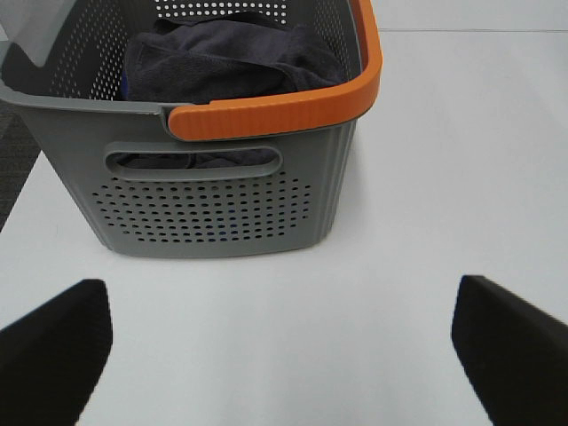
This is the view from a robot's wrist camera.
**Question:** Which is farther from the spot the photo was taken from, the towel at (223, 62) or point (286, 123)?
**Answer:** The towel at (223, 62).

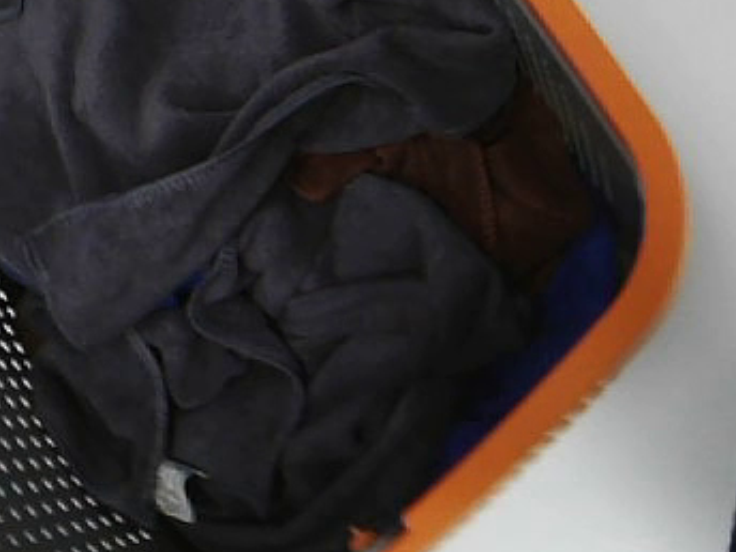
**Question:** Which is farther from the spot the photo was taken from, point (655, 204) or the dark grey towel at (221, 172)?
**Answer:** The dark grey towel at (221, 172).

